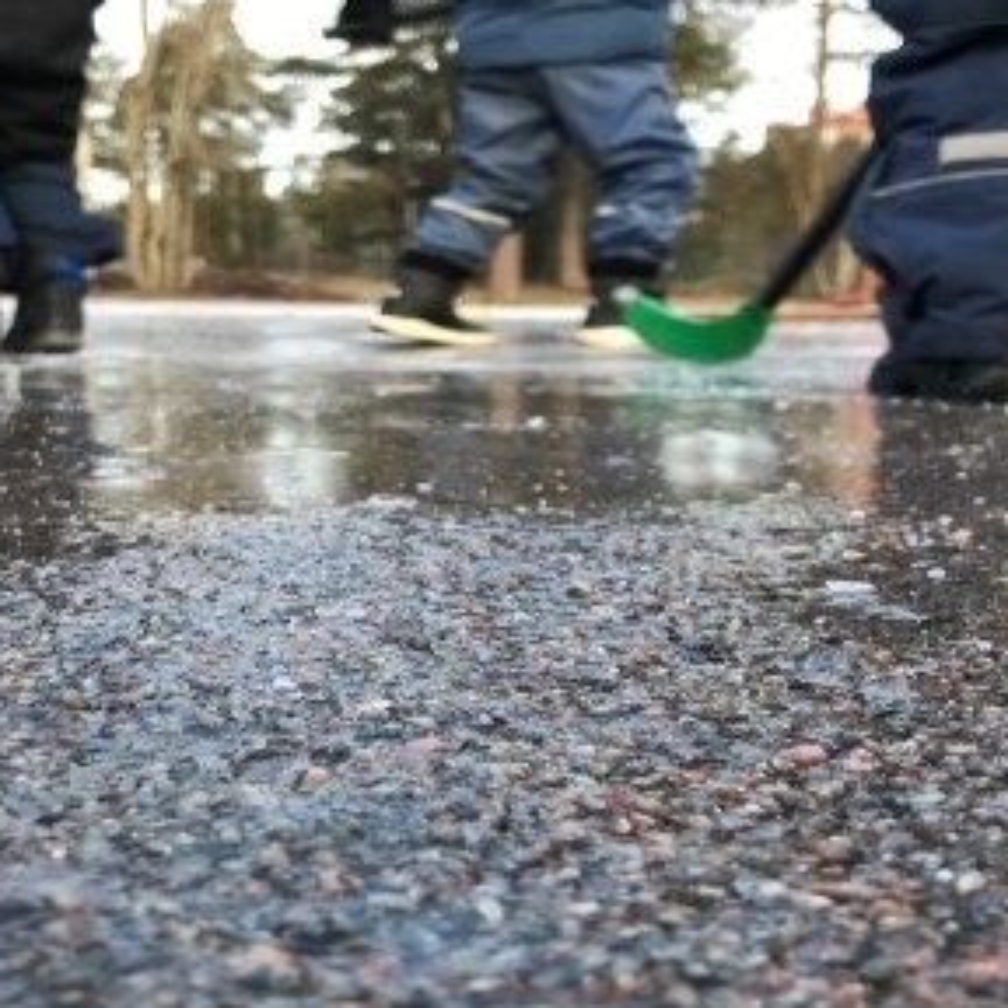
Is the separation between the green plastic hockey stick blade at pixel (698, 330) and the camera under 7 meters? Answer yes or no. -> Yes.
Say the depth of the dark winter boot at pixel (964, 379). -> 2.2 meters.
Which of the two, the point at (820, 960) or the point at (1002, 82), is further from the camera? -> The point at (1002, 82).
Tell me how far into the scene the point at (873, 943) sits, measured from the camera. -> 1.1 meters.
Could you estimate how far the point at (796, 974) is from the camera? -> 1.1 meters.
Checking: how far is the green plastic hockey stick blade at pixel (698, 330) from the dark winter boot at pixel (964, 379)? -> 0.7 meters.
